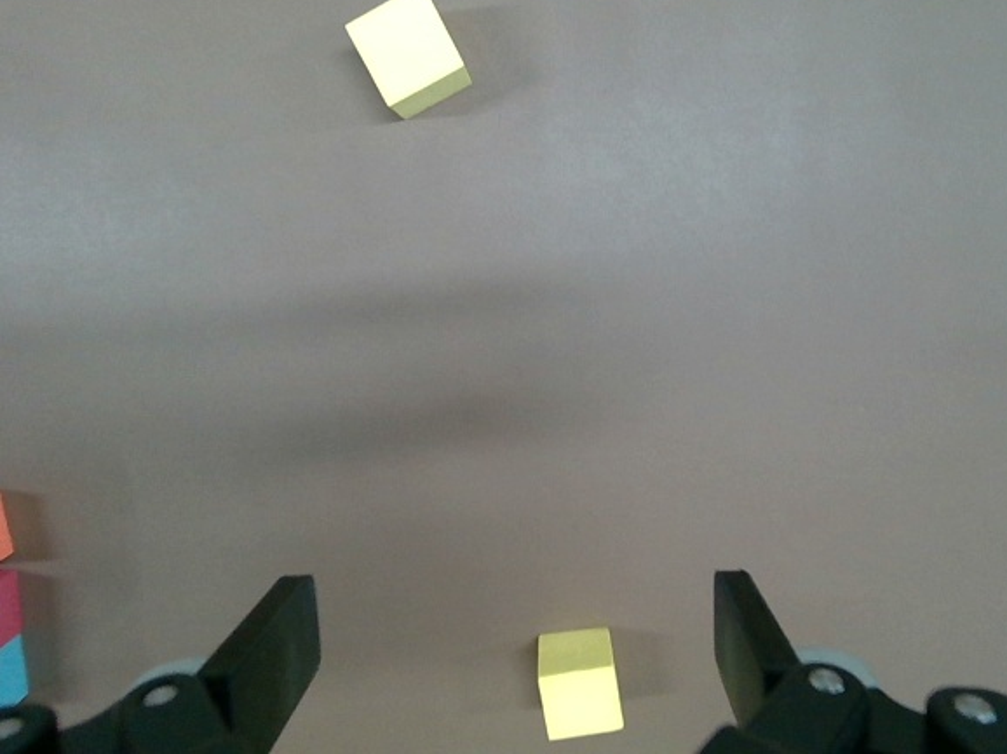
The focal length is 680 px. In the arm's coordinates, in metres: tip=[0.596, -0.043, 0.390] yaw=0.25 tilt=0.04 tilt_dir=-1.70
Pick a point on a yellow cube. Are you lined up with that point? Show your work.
Yellow cube: pixel (405, 44)
Where the gripper would land: (551, 336)
Error right in the image ~ -0.094 m
Error up in the image ~ 0.213 m
Image right, in the arm's axes = (cos(yaw), sin(yaw)) = (cos(0.25), sin(0.25)) = (0.969, 0.247)
Image up, in the arm's axes = (-sin(yaw), cos(yaw)) = (-0.247, 0.969)
Move = error right * image right + error up * image up = -0.094 * (0.969, 0.247) + 0.213 * (-0.247, 0.969) = (-0.144, 0.183) m
Target = tip + move = (0.596, -0.043) + (-0.144, 0.183) = (0.452, 0.140) m
Length of the move = sqrt((-0.144)**2 + 0.183**2) = 0.233 m
Lined up (within 0.02 m)? 0.233 >= 0.02, so no
